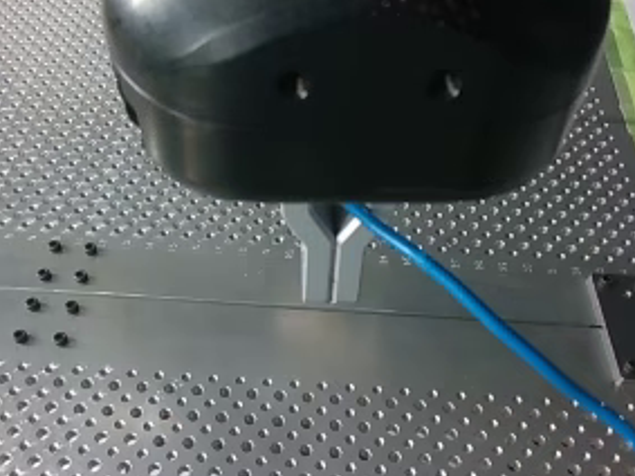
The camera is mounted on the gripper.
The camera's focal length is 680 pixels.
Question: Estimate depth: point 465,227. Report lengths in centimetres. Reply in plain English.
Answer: The distance from the camera to point 465,227 is 60.8 centimetres.

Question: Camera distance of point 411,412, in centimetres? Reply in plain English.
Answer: In camera coordinates, point 411,412 has a depth of 48.5 centimetres.

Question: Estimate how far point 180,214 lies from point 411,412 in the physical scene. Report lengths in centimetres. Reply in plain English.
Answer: The segment joining point 411,412 and point 180,214 has a length of 26.3 centimetres.

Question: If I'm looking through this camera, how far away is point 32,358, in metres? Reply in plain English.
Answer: The camera sees point 32,358 at a depth of 0.493 metres.

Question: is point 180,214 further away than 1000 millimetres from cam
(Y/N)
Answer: N

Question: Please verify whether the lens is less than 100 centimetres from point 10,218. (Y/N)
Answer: Y

